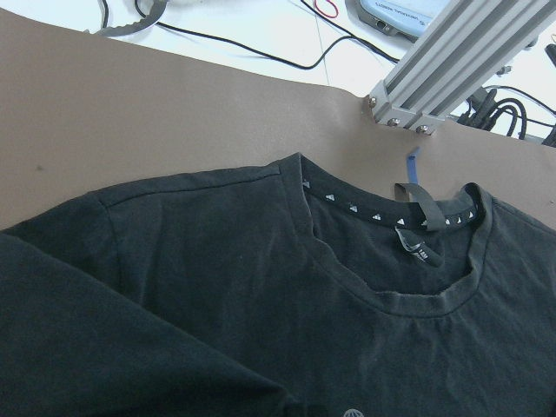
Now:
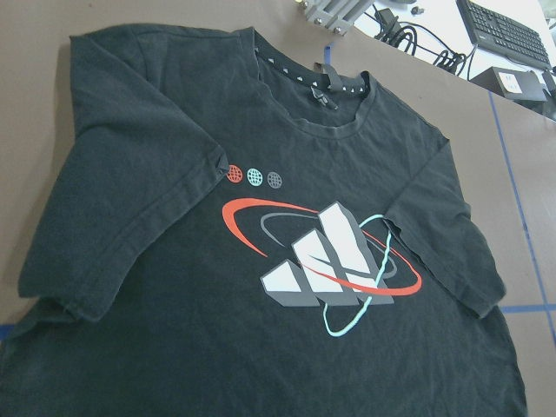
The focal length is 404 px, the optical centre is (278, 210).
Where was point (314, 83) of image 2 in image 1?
[400, 221]
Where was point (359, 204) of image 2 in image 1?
out of view
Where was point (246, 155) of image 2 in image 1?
[301, 389]
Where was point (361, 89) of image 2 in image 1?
[471, 215]
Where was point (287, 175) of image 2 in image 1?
[375, 406]
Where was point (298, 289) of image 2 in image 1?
out of view
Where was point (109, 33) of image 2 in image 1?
[60, 215]
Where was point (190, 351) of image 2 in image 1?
out of view
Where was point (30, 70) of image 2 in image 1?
out of view
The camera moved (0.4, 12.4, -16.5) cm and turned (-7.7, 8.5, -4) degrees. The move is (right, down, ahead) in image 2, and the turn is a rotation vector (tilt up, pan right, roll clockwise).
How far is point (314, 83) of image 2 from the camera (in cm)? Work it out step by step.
In image 1: (400, 221)
Lens distortion: small
Without the rotation = (400, 221) rotated by (7.7, -8.5, 4) degrees = (338, 173)
Disparity in y = 173 - 83 = 90 px
Pixels from centre = 173 - 210 = -37 px
Depth = (focal length * move down - pixels from centre * move ahead) / disparity = (404 * 12.4 - (-37) * (-16.5)) / 90 = (5009.6 - 610.5) / 90 = 4399.1 / 90 = 48.9 cm
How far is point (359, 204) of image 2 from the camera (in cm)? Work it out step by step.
In image 1: out of view, so can't triangulate
Depth: about 47.0 cm
